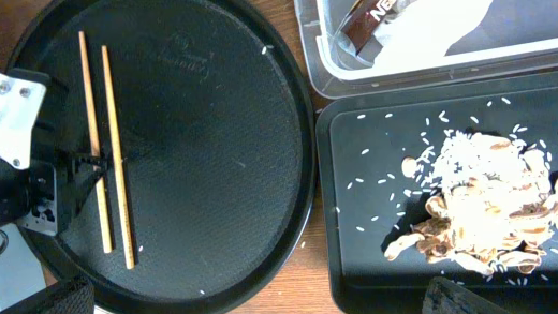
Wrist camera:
Tell me how far into the scene the spot at pixel 483,225 sits, measured from the camera. (Unit: cm)
29.7 centimetres.
i need the depth for the spot at pixel 411,122
(Unit: cm)
31.3 centimetres.
I'm wondering how far the spot at pixel 303,132 is from the spot at pixel 555,301. (Unit: cm)
24.9 centimetres.
the camera and the spot at pixel 160,106 less than 80 centimetres apart?
Yep.
Find the depth of the spot at pixel 373,286. (Unit: cm)
33.0 centimetres.
I'd like to know the distance between the spot at pixel 160,106 and the spot at pixel 373,286. (Unit: cm)
27.5 centimetres.
What's the camera's distance to the spot at pixel 318,275 (cm)?
34.2 centimetres.
